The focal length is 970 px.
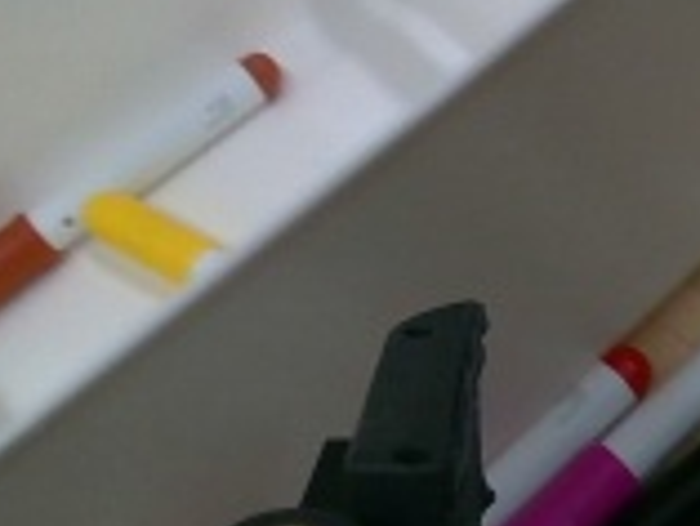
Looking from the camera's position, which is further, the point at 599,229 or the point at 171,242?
the point at 171,242

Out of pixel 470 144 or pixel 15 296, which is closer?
pixel 470 144

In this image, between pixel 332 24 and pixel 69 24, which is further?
pixel 332 24

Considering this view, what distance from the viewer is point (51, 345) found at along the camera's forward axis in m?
0.30

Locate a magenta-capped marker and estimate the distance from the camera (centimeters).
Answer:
(572,514), 22.3 centimeters

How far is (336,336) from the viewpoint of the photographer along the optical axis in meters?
0.15

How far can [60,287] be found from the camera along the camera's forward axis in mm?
312

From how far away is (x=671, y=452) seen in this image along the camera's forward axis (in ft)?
0.75

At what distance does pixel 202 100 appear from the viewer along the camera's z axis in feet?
1.03

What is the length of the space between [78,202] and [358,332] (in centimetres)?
17.8

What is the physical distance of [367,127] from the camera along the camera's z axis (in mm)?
309

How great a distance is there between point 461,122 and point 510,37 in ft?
0.04

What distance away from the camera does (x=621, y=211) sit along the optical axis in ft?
0.62

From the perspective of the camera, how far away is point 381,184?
13.1cm

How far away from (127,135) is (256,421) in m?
0.19

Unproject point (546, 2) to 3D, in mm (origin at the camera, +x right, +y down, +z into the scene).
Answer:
(26, -35, 129)

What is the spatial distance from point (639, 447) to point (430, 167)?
0.12 meters

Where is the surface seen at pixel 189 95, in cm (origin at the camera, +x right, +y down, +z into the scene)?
(-4.8, -5.2, 31.9)
